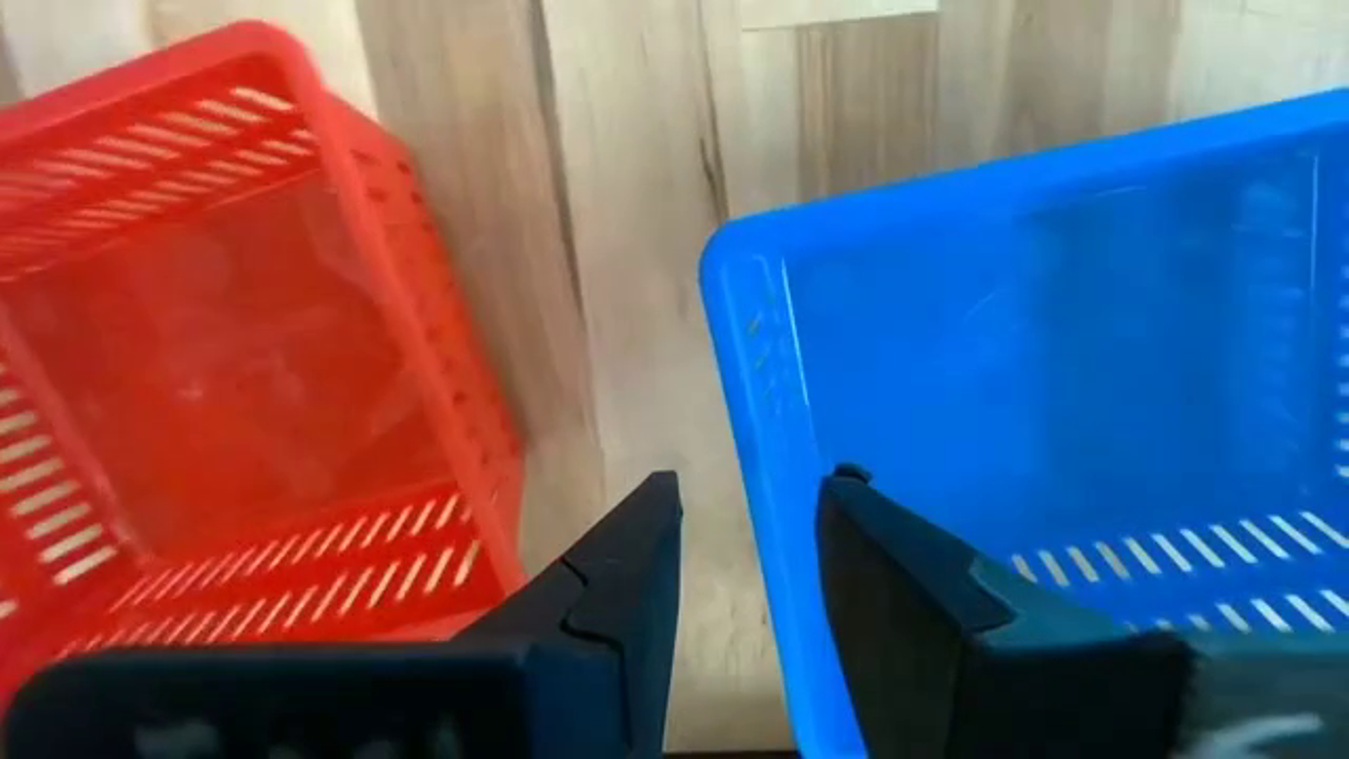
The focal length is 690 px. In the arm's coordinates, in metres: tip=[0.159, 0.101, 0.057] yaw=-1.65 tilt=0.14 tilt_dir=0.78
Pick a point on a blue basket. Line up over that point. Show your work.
Blue basket: at (1038, 329)
Where the gripper would land: (756, 380)
Offset right in the picture: about 0.069 m
Offset up in the picture: about 0.015 m
Picture right, in the arm's axes = (cos(yaw), sin(yaw)) = (cos(-1.65), sin(-1.65)) = (-0.079, -0.997)
Picture up, in the arm's axes = (-sin(yaw), cos(yaw)) = (0.997, -0.079)
Move = offset right * picture right + offset up * picture up = 0.069 * (-0.079, -0.997) + 0.015 * (0.997, -0.079) = (0.010, -0.070) m
Target = tip + move = (0.159, 0.101) + (0.010, -0.070) = (0.169, 0.031) m
Length of the move = sqrt(0.010^2 + (-0.070)^2) = 0.071 m
Lined up already (within 0.02 m)? 0.071 >= 0.02, so no
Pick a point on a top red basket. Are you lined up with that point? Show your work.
Top red basket: at (249, 399)
Where the gripper would land: (756, 380)
Offset right in the picture: about -0.136 m
Offset up in the picture: about -0.008 m
Picture right, in the arm's axes = (cos(yaw), sin(yaw)) = (cos(-1.65), sin(-1.65)) = (-0.079, -0.997)
Picture up, in the arm's axes = (-sin(yaw), cos(yaw)) = (0.997, -0.079)
Move = offset right * picture right + offset up * picture up = -0.136 * (-0.079, -0.997) + (-0.008) * (0.997, -0.079) = (0.003, 0.136) m
Target = tip + move = (0.159, 0.101) + (0.003, 0.136) = (0.162, 0.237) m
Length of the move = sqrt(0.003^2 + 0.136^2) = 0.136 m
Lined up (within 0.02 m)? 0.136 >= 0.02, so no
